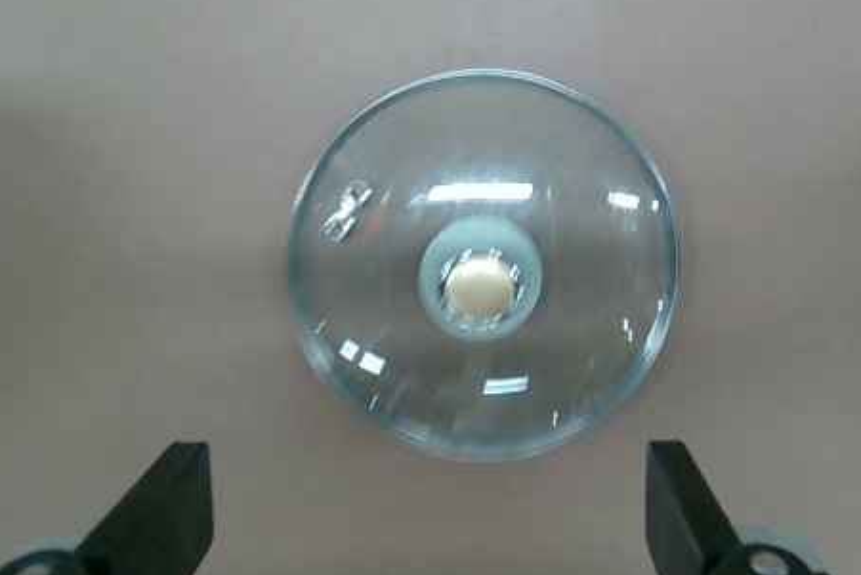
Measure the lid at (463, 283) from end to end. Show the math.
Real size ≈ 24.5 cm
Endpoints: (346, 402), (621, 126)
Size in the image = √((621 − 346)² + (402 − 126)²) = 390 px
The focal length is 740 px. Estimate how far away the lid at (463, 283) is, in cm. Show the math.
Distance from the camera = focal length × real size / size in the image = 740 × 24.5 / 390 = 46.5 cm
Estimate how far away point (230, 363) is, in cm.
46.8
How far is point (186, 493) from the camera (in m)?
0.138
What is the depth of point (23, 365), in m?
0.467
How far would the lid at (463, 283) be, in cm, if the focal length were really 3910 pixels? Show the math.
Distance from the camera = focal length × real size / size in the image = 3910 × 24.5 / 390 = 245.6 cm
